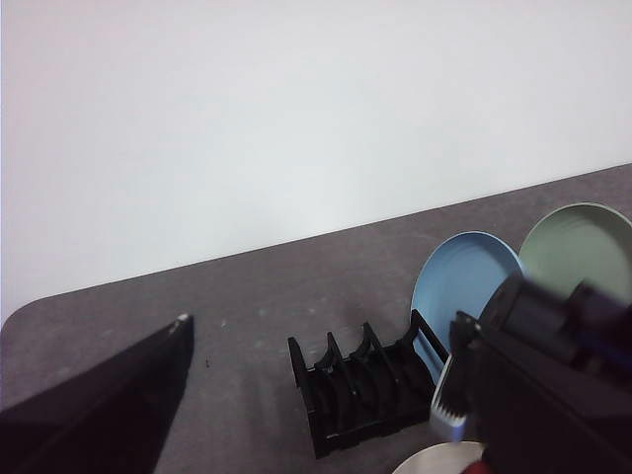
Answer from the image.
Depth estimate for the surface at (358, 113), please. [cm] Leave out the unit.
83.0
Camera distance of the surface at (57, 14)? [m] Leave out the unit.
0.662
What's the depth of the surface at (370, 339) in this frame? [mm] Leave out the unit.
569
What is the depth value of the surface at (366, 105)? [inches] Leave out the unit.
32.5
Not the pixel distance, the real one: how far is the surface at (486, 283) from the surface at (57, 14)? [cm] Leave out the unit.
71.5
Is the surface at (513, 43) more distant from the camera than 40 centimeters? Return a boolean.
true
